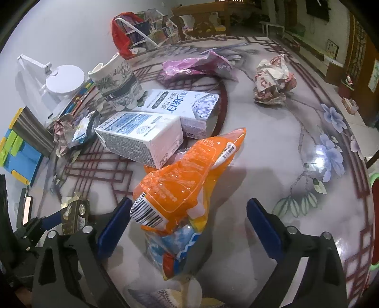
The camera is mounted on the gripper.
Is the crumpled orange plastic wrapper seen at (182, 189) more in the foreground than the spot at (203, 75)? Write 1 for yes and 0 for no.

1

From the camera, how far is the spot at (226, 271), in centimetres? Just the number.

9.9

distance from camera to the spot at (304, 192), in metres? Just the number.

0.115

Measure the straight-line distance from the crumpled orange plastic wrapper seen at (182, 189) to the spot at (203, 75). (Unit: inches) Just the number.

10.3

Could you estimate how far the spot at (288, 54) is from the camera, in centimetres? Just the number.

27.3

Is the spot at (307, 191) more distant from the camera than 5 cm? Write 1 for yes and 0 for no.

1

